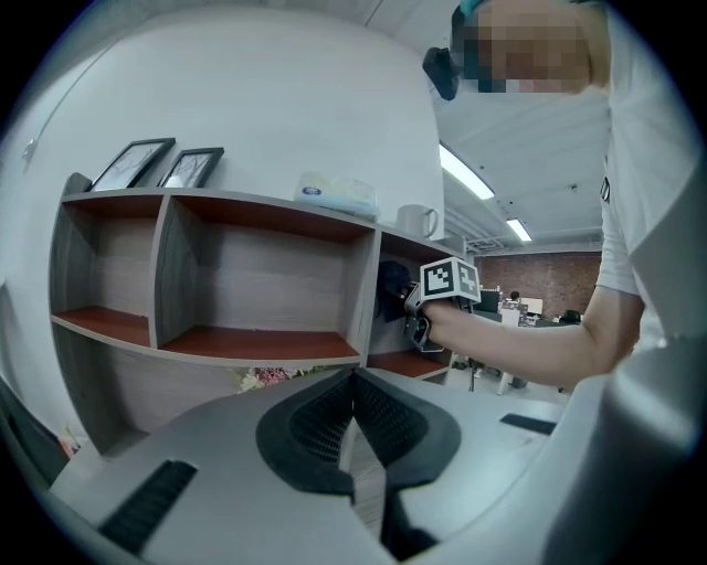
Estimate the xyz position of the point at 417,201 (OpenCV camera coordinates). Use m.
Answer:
(0.198, -0.254, 0.469)

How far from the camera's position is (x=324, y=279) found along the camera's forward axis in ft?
1.18

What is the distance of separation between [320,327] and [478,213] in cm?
381.4

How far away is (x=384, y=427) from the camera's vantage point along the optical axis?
7.2cm

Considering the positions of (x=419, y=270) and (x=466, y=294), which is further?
(x=419, y=270)

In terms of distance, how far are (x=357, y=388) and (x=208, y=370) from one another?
35.4 centimetres

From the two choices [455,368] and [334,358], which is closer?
[334,358]

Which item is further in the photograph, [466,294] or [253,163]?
[253,163]

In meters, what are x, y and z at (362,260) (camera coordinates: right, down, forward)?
(0.017, -0.039, 0.288)

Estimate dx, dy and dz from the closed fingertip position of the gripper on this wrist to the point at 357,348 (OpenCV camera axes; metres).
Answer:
(-0.001, 0.058, 0.163)

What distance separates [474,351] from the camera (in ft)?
0.70

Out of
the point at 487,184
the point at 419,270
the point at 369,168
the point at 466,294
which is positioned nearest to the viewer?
the point at 466,294

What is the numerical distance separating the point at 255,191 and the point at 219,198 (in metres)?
0.15

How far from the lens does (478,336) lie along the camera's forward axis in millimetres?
214

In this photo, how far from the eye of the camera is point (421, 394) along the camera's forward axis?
0.235 feet

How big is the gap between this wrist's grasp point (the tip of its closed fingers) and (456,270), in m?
0.21

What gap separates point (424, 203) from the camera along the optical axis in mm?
483

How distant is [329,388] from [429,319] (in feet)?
0.83

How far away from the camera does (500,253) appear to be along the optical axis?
3.81m

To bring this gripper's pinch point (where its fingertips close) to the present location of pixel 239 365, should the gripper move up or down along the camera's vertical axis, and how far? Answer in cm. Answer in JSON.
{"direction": "down", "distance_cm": 5.7}

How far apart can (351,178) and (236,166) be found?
26.8 cm

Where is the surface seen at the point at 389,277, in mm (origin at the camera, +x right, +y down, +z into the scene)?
(85, -13, 388)

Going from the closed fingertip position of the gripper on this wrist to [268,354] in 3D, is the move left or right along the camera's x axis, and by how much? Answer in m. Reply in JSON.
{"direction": "left", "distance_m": 0.130}

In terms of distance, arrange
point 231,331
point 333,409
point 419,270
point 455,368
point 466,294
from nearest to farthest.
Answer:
1. point 333,409
2. point 466,294
3. point 231,331
4. point 419,270
5. point 455,368

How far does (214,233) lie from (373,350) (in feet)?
1.49

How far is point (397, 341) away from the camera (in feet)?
1.47

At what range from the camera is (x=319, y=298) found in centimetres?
35.7
